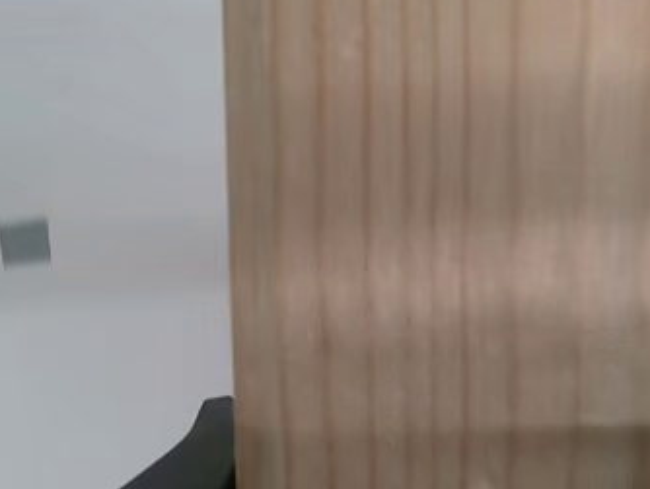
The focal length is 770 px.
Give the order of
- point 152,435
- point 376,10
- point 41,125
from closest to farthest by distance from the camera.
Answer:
point 376,10
point 152,435
point 41,125

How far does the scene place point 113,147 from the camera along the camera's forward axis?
422 millimetres

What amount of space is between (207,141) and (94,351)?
137 millimetres

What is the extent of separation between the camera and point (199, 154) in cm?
43.2

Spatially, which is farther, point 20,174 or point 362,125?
point 20,174

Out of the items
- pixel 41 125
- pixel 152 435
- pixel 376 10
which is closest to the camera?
pixel 376 10

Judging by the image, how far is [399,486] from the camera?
0.061 m

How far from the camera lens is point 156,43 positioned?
0.458 metres

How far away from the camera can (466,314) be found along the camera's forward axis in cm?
6.0

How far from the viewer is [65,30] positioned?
17.59 inches

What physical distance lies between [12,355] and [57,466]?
2.30 inches

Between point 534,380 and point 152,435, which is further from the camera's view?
point 152,435

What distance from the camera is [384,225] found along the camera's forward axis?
6.0 centimetres

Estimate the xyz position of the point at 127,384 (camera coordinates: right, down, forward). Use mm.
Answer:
(-96, 68, 368)

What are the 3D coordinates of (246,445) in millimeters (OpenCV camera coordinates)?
(-6, 16, 62)

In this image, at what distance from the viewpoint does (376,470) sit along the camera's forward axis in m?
0.061

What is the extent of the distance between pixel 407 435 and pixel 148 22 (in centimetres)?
44.2

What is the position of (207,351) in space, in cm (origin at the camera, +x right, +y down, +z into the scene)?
(-5.9, 5.4, 38.4)

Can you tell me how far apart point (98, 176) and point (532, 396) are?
38.1cm

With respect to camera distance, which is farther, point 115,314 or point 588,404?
point 115,314

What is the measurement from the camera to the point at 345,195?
0.060 metres
